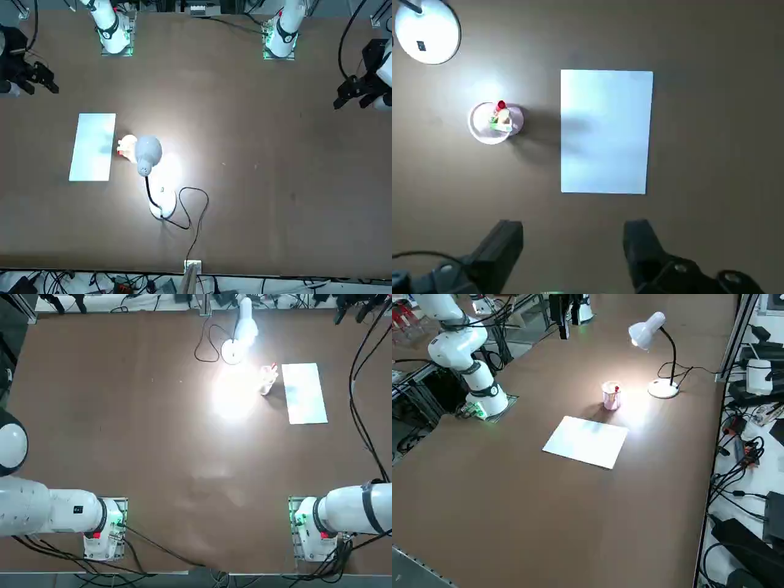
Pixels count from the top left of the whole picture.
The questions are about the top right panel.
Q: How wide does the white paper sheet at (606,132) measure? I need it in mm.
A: 212
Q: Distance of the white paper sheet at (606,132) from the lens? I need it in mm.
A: 572
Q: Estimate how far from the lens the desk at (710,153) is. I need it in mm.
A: 581
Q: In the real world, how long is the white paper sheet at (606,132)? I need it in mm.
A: 298
